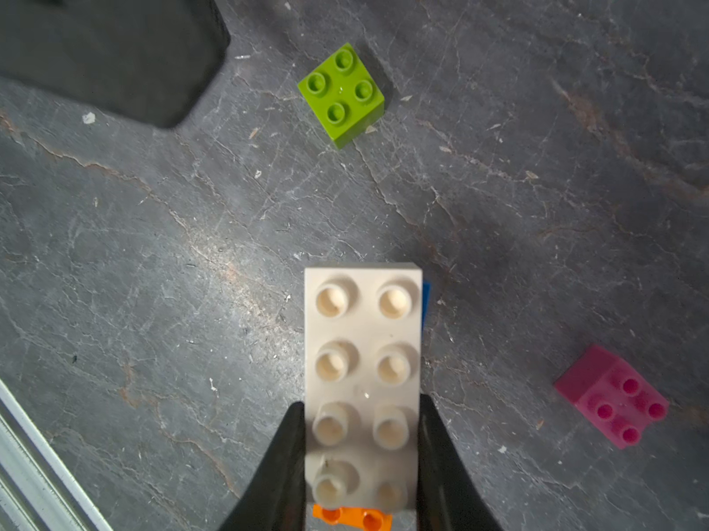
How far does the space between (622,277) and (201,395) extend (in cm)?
24.8

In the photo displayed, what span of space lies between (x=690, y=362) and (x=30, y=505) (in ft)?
1.351

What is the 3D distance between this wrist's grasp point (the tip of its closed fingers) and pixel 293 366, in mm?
89

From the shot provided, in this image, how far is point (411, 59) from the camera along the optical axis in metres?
0.157

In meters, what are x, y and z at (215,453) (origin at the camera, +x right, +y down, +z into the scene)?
(-0.087, 0.109, 0.187)

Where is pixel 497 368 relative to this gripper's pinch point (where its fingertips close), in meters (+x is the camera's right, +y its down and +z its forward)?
(0.080, 0.006, 0.073)

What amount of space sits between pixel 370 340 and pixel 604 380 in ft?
0.453

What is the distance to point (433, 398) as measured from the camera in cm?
17.3

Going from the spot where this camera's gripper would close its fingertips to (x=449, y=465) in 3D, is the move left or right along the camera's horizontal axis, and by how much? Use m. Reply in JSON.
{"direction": "right", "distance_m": 0.022}

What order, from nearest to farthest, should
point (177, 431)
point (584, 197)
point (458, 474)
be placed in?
point (458, 474) < point (584, 197) < point (177, 431)

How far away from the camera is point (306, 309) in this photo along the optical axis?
0.084m

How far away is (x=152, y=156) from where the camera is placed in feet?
0.563

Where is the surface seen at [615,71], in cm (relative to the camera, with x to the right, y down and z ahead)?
(13.4, -9.3, 15.0)

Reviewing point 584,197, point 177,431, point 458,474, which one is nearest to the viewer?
point 458,474

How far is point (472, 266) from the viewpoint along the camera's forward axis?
0.165 m

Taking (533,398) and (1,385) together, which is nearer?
(533,398)

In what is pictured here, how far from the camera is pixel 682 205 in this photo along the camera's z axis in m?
0.154

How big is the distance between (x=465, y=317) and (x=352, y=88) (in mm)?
126

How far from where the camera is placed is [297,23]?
6.25 inches

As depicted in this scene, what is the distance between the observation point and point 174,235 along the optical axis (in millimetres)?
175

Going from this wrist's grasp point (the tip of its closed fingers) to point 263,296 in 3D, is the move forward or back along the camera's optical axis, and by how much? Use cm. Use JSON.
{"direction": "forward", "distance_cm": 7.8}

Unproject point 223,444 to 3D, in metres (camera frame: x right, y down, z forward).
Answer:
(-0.081, 0.102, 0.186)

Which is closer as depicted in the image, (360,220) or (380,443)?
(380,443)

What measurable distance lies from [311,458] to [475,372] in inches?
4.60

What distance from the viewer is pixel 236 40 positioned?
16.2 centimetres

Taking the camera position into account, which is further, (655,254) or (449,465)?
(655,254)

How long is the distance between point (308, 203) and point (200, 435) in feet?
0.491
